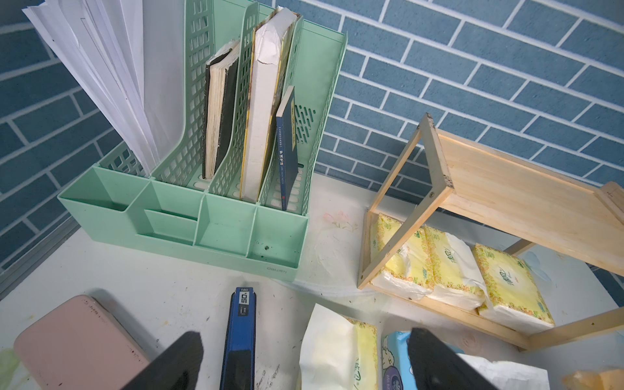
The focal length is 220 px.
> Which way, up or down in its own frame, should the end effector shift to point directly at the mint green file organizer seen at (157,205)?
Down.
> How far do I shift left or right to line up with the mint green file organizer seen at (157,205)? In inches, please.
Left by 9.4 in.
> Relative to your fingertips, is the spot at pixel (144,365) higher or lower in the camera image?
Lower.
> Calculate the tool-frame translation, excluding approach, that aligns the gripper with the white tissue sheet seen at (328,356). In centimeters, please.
Right by 2.9 cm / down by 18.4 cm.
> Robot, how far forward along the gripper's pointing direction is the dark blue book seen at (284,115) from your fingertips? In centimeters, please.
31.0 cm.
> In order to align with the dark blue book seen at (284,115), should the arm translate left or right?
Left.
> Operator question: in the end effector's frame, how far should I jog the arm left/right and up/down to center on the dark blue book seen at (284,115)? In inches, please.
Left by 1.3 in / up by 2.2 in.
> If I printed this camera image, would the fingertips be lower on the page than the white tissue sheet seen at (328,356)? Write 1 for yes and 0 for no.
0.
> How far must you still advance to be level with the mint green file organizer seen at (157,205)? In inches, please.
10.1 in.
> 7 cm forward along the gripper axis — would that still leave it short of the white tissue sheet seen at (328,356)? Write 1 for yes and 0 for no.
1
